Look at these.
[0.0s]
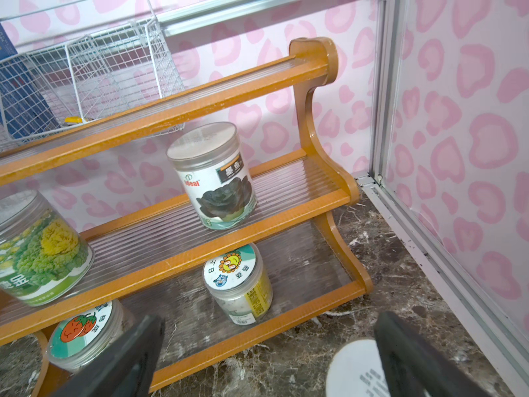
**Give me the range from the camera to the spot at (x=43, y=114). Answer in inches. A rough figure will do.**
About 15 inches.

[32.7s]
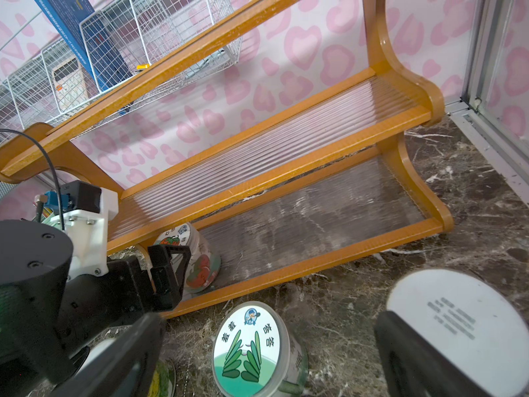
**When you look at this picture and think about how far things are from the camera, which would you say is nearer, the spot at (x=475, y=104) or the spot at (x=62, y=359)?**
the spot at (x=62, y=359)

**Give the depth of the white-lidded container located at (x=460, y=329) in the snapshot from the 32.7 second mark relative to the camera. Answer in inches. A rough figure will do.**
I'd estimate 6 inches.

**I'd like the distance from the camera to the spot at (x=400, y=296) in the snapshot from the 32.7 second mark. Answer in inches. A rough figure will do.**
7 inches from the camera.

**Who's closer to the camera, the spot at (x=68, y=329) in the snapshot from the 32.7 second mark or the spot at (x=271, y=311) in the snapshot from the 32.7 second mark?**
The spot at (x=68, y=329) in the snapshot from the 32.7 second mark is in front.

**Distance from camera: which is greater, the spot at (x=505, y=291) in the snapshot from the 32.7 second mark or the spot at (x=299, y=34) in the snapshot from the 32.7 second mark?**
Probably the spot at (x=299, y=34) in the snapshot from the 32.7 second mark.

